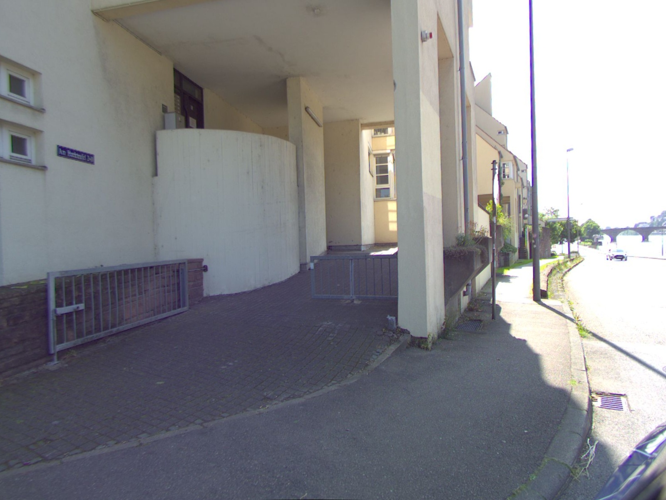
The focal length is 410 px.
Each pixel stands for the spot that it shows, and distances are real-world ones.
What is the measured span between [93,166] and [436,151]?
5.34 meters

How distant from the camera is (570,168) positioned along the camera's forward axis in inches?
1522

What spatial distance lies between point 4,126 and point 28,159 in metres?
0.49

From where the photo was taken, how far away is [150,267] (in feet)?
20.4

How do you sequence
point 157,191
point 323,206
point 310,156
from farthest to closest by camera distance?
1. point 323,206
2. point 310,156
3. point 157,191

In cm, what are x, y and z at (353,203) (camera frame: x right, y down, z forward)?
(66, -143, 1335)

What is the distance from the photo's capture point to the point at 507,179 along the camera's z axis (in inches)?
1467

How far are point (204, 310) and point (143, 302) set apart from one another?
45.4 inches

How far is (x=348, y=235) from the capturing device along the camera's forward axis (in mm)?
13407

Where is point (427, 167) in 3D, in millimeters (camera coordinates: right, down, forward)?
(1291, -1091, 5734)

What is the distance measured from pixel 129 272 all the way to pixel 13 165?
1.89m

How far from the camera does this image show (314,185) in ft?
34.7

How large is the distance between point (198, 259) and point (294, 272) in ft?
7.48

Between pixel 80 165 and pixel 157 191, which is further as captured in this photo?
pixel 157 191

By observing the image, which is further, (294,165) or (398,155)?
(294,165)

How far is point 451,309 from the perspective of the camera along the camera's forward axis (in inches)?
284

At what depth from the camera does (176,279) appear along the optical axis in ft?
22.5

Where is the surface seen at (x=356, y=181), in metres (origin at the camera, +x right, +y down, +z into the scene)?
(0.75, -2.13, 13.29)

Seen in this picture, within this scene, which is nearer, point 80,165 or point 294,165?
point 80,165

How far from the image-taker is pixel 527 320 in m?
8.19

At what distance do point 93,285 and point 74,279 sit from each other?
340 millimetres

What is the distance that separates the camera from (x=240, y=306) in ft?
23.0

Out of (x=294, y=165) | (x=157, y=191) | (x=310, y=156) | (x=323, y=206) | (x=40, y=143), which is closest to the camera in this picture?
(x=40, y=143)
